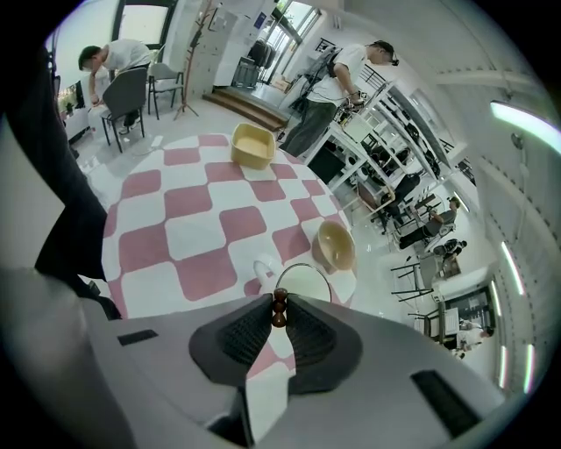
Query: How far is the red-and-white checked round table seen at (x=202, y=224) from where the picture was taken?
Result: 8.4 in
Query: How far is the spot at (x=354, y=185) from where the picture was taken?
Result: 92.5 in
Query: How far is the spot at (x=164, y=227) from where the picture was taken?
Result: 7.0 in
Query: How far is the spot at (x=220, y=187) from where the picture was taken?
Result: 10.3 in
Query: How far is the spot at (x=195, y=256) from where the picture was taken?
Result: 7.4 in
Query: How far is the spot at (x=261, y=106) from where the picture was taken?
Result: 78.9 in
